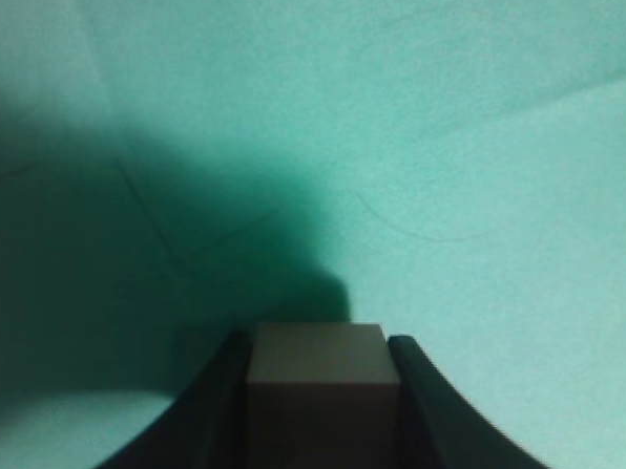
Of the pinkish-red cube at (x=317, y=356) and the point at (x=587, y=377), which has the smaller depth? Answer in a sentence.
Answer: Of the pinkish-red cube at (x=317, y=356) and the point at (x=587, y=377), nearest the camera position is the pinkish-red cube at (x=317, y=356).
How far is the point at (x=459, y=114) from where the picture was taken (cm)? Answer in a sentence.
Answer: Along the camera's viewing axis, the point at (x=459, y=114) is 13.1 centimeters out.
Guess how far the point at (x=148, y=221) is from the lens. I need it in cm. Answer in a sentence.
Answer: The point at (x=148, y=221) appears at a camera distance of 12.0 centimeters.
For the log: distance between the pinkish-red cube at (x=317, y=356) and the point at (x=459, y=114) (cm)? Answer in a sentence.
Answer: Going straight from the pinkish-red cube at (x=317, y=356) to the point at (x=459, y=114) covers 7.1 centimeters.
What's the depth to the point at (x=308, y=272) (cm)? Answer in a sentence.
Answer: The point at (x=308, y=272) appears at a camera distance of 13.1 centimeters.
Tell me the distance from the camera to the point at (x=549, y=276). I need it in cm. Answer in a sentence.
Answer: The point at (x=549, y=276) is at a depth of 14.6 centimeters.
